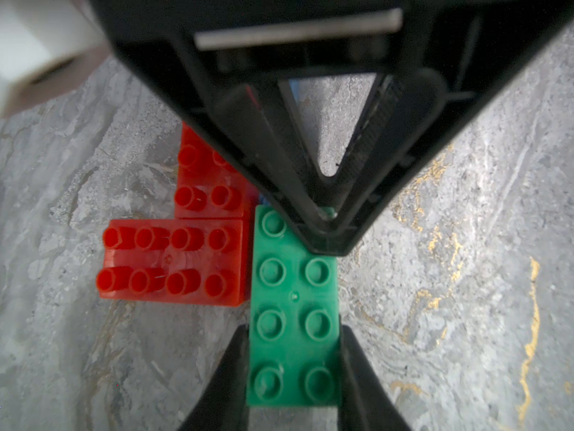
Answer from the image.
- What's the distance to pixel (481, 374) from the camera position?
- 0.105 metres
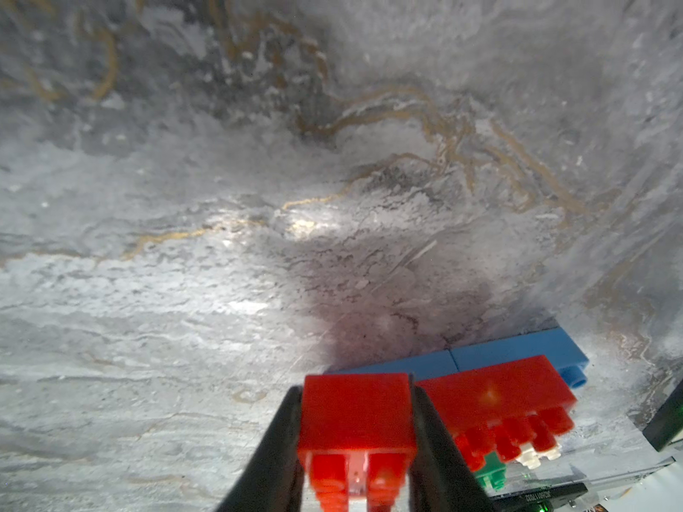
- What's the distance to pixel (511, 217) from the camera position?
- 0.097 metres
